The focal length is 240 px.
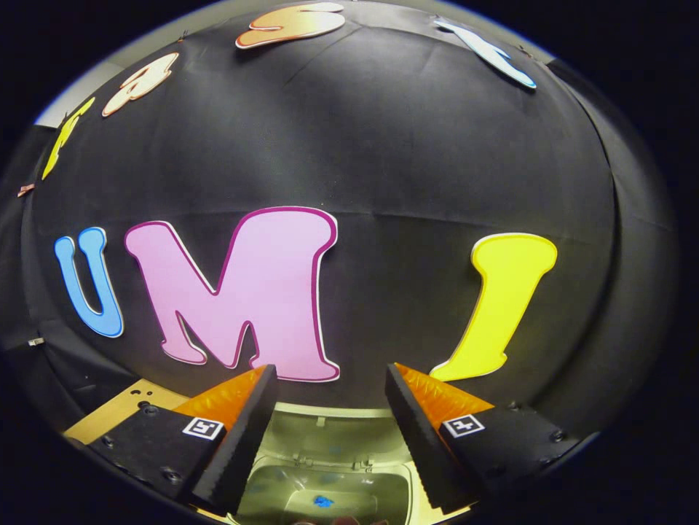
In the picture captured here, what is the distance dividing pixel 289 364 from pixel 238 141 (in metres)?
0.36

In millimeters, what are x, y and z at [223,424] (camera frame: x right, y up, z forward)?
(-47, -70, 58)

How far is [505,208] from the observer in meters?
0.24

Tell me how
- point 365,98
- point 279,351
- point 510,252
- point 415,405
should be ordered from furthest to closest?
point 279,351 > point 510,252 > point 365,98 > point 415,405

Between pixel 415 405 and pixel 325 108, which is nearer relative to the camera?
pixel 415 405

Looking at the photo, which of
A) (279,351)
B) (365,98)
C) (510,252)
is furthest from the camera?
(279,351)

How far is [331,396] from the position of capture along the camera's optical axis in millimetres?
348

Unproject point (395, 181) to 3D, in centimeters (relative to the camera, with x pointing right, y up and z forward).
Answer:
(5.1, 10.2, 24.1)

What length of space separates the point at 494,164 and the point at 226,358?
51.1 cm

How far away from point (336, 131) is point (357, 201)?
0.10 metres

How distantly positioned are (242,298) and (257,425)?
22.6cm

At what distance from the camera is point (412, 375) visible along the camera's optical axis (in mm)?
123

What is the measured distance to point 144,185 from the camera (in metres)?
0.23

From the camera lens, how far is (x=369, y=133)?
226mm

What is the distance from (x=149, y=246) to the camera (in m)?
0.25

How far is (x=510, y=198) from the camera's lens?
0.24m

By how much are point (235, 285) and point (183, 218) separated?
0.418 feet

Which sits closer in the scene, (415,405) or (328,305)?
(415,405)

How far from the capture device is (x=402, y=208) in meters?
0.25

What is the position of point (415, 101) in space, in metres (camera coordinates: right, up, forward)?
(0.086, 0.224, 0.212)

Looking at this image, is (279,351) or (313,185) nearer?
(313,185)

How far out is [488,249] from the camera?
0.830ft

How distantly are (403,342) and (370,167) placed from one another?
256 mm
